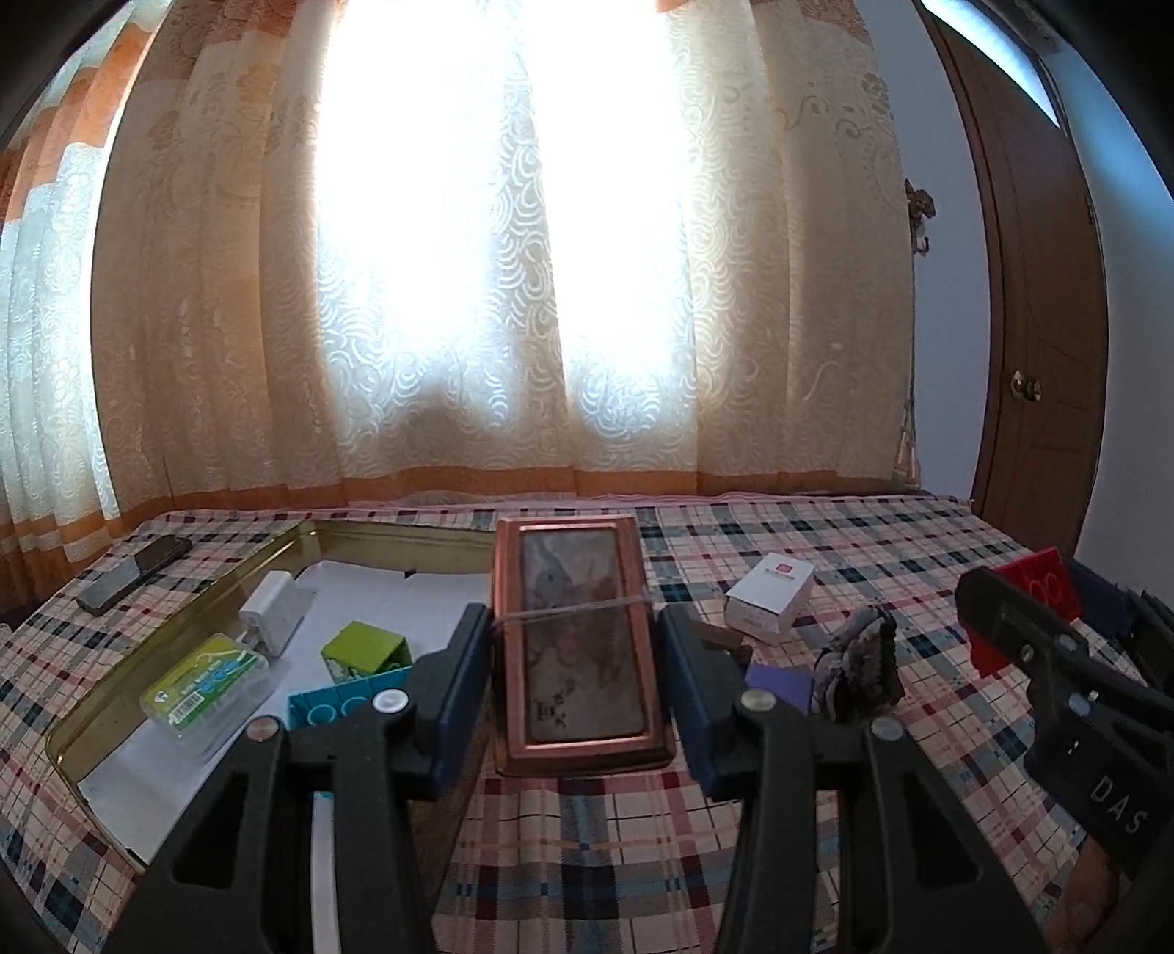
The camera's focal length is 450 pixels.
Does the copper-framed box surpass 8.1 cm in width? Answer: No.
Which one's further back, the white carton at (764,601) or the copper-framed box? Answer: The white carton.
